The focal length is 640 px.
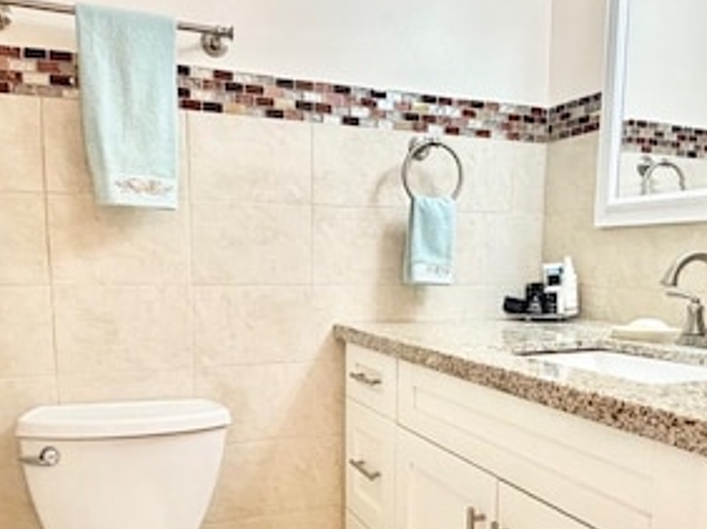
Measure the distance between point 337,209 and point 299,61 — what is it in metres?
0.37

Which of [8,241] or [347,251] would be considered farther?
[347,251]

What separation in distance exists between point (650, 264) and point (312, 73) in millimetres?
966

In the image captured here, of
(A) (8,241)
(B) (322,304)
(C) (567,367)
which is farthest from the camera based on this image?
(B) (322,304)

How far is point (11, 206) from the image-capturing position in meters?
1.42

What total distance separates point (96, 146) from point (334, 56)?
645 mm

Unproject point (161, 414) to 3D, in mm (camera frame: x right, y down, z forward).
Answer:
(-423, 338, 1383)

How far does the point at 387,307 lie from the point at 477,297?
29 centimetres

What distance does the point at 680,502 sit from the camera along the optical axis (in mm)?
700

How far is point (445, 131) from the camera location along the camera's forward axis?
5.98 feet

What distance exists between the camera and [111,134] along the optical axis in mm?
1423

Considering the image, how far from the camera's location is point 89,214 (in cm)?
148

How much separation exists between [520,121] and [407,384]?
94 cm

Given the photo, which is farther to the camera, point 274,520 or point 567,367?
point 274,520

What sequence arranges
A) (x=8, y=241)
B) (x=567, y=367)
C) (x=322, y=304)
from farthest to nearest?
1. (x=322, y=304)
2. (x=8, y=241)
3. (x=567, y=367)

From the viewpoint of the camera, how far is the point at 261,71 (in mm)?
1636

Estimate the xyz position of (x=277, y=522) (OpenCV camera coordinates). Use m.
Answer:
(-0.20, 0.69, 1.62)

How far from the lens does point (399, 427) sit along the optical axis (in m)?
1.37

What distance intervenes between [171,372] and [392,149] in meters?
0.81

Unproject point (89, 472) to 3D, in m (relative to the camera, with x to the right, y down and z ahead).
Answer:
(-0.55, 0.44, 1.30)

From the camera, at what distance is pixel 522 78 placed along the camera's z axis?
1.92 metres

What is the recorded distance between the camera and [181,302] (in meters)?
1.54
